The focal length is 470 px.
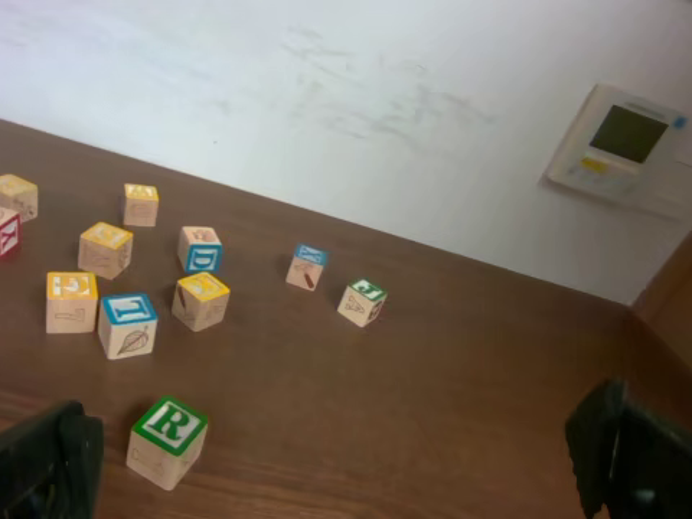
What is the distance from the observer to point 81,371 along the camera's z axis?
287 millimetres

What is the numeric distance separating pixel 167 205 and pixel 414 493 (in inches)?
14.96

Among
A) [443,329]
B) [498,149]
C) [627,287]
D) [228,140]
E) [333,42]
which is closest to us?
[443,329]

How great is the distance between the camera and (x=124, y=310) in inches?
11.91

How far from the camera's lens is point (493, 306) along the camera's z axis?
1.910 ft

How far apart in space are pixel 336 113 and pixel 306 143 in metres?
0.05

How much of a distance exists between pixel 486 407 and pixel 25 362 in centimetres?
35.0

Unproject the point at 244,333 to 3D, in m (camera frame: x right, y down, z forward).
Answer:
(-0.082, 0.060, 0.374)

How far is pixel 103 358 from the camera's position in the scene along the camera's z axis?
30.2 cm

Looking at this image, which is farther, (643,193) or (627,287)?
(627,287)

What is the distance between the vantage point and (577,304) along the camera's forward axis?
2.232 feet

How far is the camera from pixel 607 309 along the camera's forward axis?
710mm

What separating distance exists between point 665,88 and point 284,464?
0.64m

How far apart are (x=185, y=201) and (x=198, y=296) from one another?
223 mm

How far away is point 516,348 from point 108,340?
40.3 centimetres

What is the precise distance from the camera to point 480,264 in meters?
0.68

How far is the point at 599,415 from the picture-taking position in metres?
0.09

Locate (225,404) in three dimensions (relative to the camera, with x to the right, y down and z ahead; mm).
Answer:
(-81, 97, 308)

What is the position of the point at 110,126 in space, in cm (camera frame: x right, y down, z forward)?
(-29.2, -16.5, 56.0)

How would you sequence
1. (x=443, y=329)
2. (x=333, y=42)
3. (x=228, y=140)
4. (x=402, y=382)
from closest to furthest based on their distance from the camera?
(x=402, y=382)
(x=443, y=329)
(x=333, y=42)
(x=228, y=140)

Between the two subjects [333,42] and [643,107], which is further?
[643,107]

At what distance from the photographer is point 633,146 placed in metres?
0.63

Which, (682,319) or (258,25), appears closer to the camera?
(258,25)
